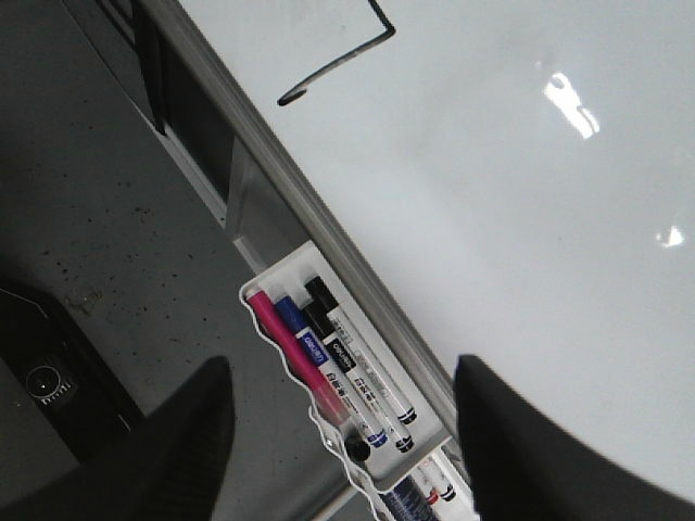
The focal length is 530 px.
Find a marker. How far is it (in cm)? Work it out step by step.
Position in the image: (367, 423)
Edges: (280, 301), (382, 444)
Size in the image = √((382 − 280)² + (444 − 301)²) = 176 px
Physical size ≈ 14.1 cm
Distance from the camera = focal length × physical size / size in the image = 530 × 14.1 / 176 = 42.5 cm
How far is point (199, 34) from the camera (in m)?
0.307
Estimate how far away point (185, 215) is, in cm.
111.8
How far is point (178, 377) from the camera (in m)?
1.035
